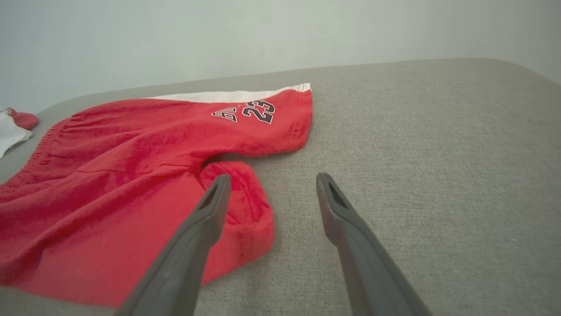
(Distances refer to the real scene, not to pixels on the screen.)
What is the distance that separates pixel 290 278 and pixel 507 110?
0.292 m

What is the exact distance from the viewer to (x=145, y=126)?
249mm

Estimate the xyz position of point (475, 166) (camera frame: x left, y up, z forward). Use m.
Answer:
(-0.164, 0.006, 0.176)

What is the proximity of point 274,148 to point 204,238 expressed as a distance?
13.0 cm

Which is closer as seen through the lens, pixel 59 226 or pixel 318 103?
pixel 59 226

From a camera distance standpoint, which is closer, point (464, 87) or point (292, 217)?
point (292, 217)

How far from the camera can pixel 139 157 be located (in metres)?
0.190

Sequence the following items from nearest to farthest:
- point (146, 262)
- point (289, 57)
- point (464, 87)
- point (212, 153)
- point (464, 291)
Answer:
point (464, 291) → point (146, 262) → point (212, 153) → point (464, 87) → point (289, 57)

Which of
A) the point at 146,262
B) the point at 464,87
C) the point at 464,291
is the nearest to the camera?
the point at 464,291

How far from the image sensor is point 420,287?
12.3 cm

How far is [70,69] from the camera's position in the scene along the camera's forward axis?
64.0 cm

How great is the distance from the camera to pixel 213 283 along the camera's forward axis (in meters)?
0.143

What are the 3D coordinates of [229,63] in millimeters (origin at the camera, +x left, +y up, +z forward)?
(139, 297, 571)

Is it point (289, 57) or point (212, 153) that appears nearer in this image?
point (212, 153)

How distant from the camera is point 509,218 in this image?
0.143 m

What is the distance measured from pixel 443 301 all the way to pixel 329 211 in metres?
0.094

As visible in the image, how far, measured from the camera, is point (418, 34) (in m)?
0.469

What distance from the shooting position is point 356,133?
0.224 m

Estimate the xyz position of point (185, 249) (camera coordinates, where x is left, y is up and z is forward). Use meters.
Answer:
(0.032, -0.025, 0.071)

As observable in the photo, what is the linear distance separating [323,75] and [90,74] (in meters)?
0.743

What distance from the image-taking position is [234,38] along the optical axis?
52.9cm

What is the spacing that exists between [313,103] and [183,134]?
162 mm

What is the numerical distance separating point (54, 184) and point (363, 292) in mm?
261
